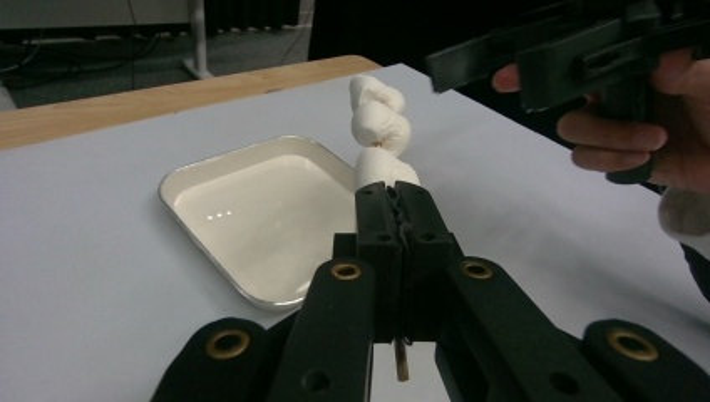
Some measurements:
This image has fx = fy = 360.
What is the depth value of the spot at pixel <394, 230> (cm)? 8.1 cm.
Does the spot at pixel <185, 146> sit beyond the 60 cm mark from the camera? Nope.
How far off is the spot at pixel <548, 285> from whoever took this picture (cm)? 29.8 cm.
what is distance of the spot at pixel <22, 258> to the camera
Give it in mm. 220 mm.
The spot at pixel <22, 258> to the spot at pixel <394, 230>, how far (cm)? 25.5 cm.
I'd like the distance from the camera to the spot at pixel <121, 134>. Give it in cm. 32.8 cm.
